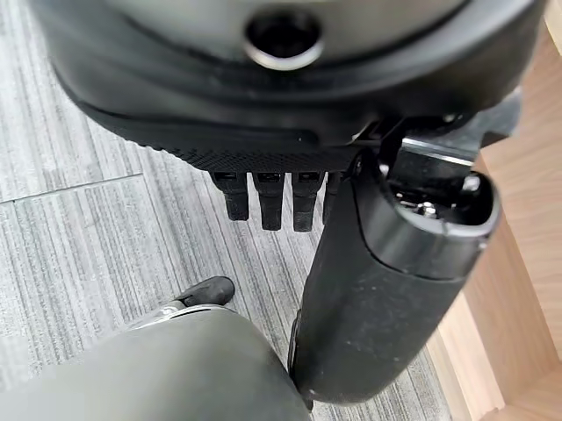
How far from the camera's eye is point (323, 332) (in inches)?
3.23

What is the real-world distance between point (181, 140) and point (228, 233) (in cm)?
55.7

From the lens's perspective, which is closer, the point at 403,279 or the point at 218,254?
the point at 403,279

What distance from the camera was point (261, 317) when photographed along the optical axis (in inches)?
23.36

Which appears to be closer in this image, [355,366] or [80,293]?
[355,366]

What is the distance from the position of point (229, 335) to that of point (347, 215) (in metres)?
0.099

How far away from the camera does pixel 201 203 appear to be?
0.598 meters

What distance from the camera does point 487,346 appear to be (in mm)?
662

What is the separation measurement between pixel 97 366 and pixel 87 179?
565 millimetres

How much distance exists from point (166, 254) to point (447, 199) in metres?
0.591

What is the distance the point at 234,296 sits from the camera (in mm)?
586

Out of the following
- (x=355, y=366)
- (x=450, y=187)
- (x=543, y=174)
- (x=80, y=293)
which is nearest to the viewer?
(x=450, y=187)

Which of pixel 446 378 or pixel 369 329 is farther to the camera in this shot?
pixel 446 378

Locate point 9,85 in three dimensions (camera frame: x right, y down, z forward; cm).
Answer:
(-58.9, -28.1, 53.9)

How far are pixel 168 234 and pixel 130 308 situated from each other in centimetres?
16.0

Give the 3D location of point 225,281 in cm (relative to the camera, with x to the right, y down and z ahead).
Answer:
(-14.1, 12.5, 54.9)

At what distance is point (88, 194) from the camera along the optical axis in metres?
0.543

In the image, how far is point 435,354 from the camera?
671 mm

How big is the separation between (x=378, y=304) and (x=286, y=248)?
567 mm

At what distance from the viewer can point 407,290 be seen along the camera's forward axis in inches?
2.51

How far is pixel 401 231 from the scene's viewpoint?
56 mm

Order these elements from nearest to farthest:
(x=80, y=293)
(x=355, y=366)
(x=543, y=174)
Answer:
(x=355, y=366) < (x=80, y=293) < (x=543, y=174)

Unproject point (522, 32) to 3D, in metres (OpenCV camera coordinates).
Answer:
(0.037, -0.031, 0.043)
